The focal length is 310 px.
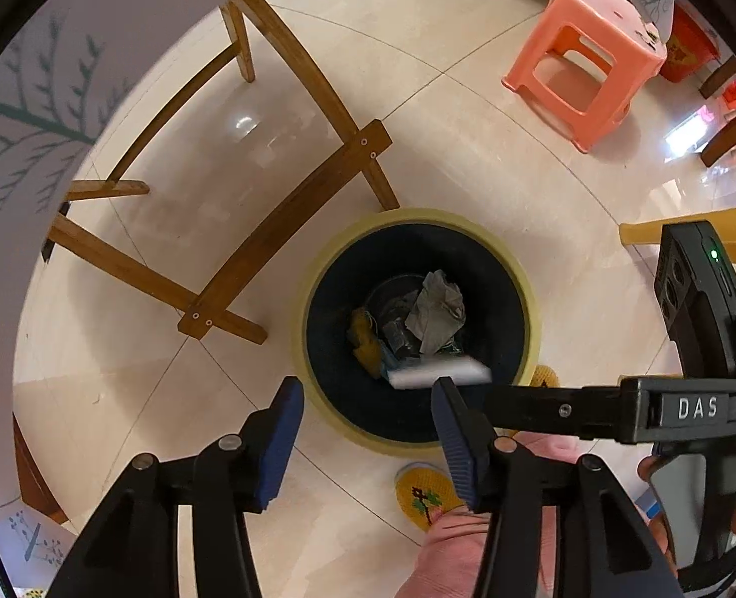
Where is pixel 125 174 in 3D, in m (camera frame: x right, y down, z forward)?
(-0.658, -0.345, 0.600)

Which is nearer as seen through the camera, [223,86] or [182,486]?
[182,486]

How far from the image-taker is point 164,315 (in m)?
0.56

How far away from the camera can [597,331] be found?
0.47 meters

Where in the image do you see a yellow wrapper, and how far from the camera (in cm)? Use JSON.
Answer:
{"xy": [365, 339], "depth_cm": 42.9}

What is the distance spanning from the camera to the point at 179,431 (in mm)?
542

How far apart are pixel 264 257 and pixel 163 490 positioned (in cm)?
34.8

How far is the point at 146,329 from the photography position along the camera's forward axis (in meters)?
0.56

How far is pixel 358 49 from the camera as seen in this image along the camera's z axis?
1.845 ft

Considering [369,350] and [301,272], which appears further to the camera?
[301,272]

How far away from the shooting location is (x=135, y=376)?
1.843ft

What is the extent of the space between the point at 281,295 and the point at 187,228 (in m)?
0.27

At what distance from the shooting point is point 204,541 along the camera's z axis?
0.141ft

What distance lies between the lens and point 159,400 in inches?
21.68

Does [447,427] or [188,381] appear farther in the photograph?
[188,381]

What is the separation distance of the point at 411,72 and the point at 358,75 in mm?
117

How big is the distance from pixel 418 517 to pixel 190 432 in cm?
49.2

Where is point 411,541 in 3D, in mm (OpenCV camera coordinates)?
(90, 489, 480)

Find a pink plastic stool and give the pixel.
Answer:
(586,63)
